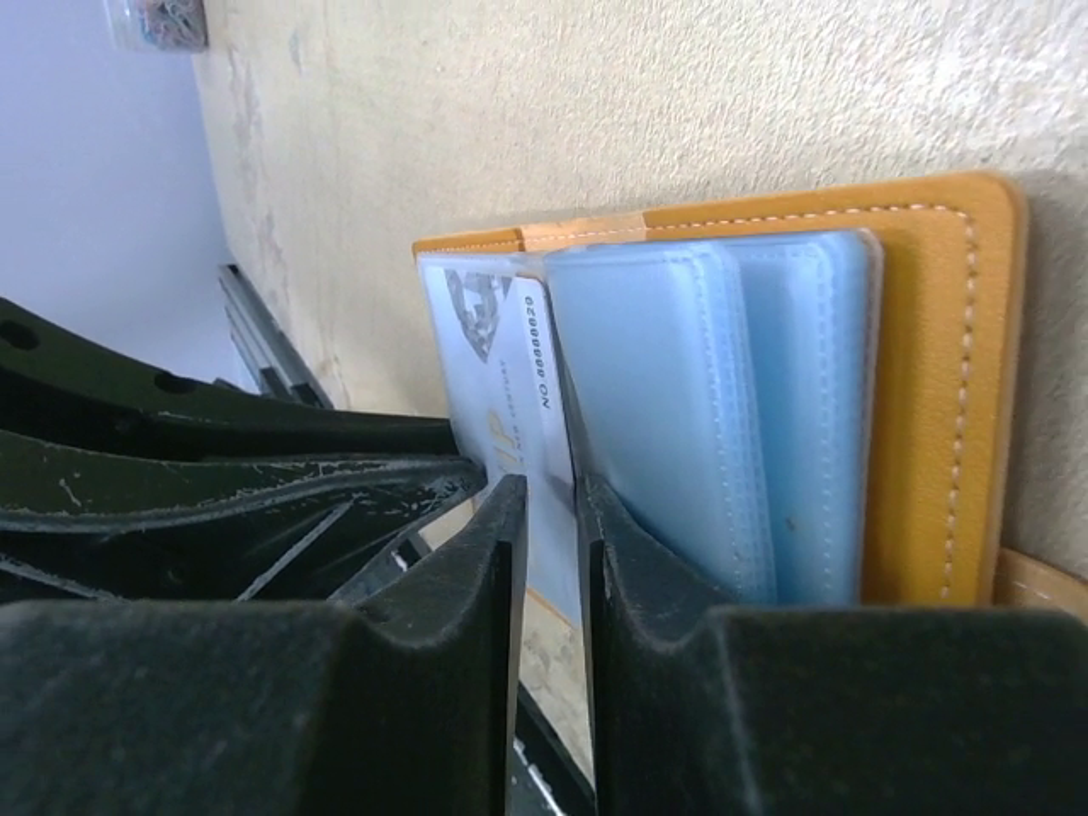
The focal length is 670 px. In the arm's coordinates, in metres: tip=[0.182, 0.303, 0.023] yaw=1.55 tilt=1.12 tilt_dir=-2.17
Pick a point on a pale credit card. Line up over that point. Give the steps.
Pale credit card: at (488, 313)
Going straight down, the gripper lands at: (594, 475)
Offset right in the picture ≈ -0.024 m
Offset up in the picture ≈ 0.035 m
Picture right, in the arm's axes = (cos(yaw), sin(yaw)) = (cos(1.55), sin(1.55)) = (0.021, 1.000)
Picture up, in the arm's axes = (-sin(yaw), cos(yaw)) = (-1.000, 0.021)
Move = offset right * picture right + offset up * picture up = -0.024 * (0.021, 1.000) + 0.035 * (-1.000, 0.021) = (-0.036, -0.023) m
Target = tip + move = (0.182, 0.303) + (-0.036, -0.023) = (0.146, 0.280) m
Distance to move = sqrt((-0.036)^2 + (-0.023)^2) = 0.043 m
Already lined up (within 0.02 m)? 0.043 >= 0.02, so no
